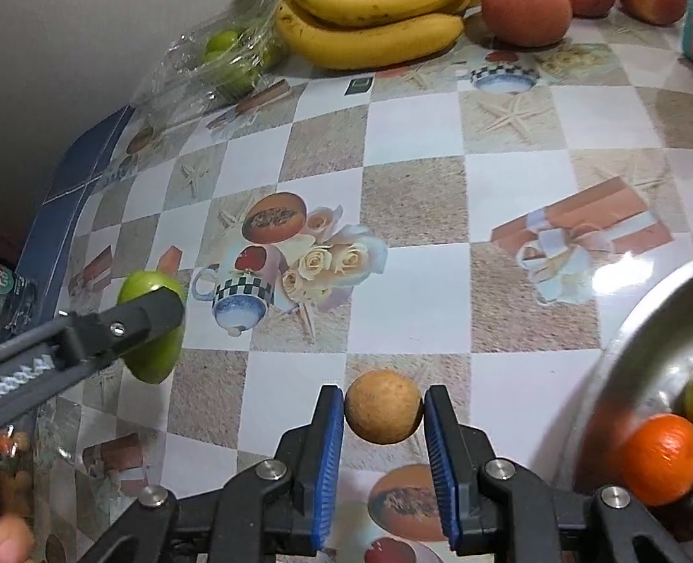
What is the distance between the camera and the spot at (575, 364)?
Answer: about 16.1cm
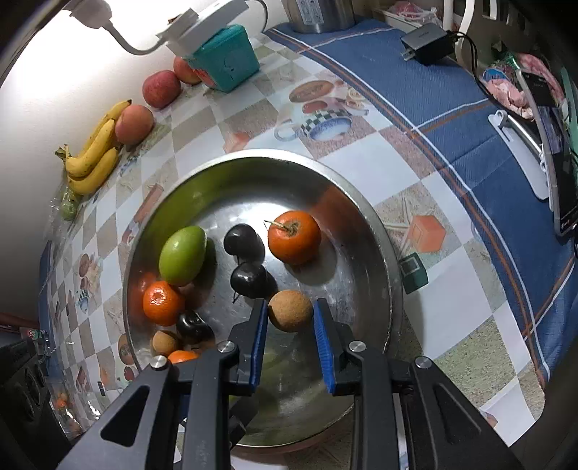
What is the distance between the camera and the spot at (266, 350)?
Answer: about 15.8cm
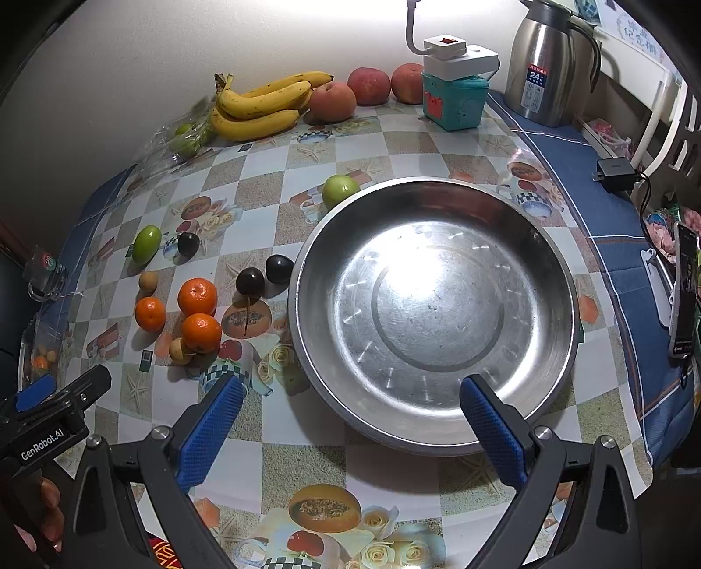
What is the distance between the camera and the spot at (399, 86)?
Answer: about 33.8cm
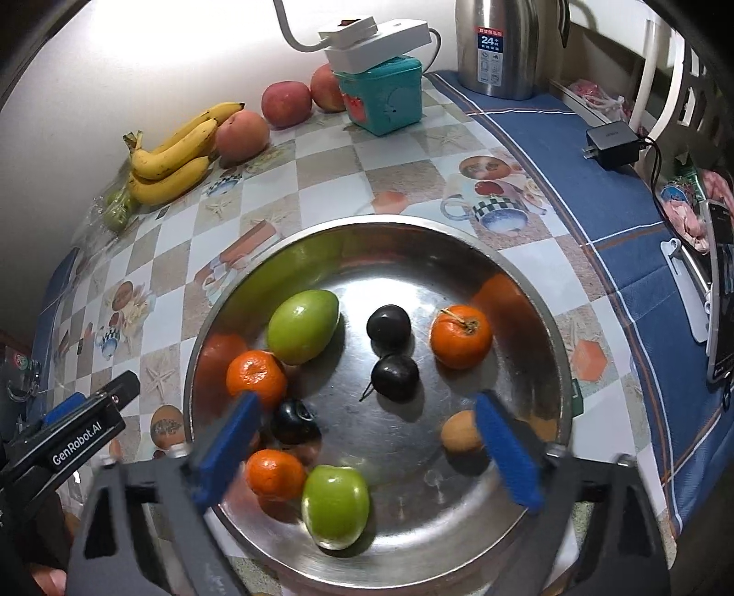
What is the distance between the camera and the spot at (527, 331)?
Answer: about 14.6cm
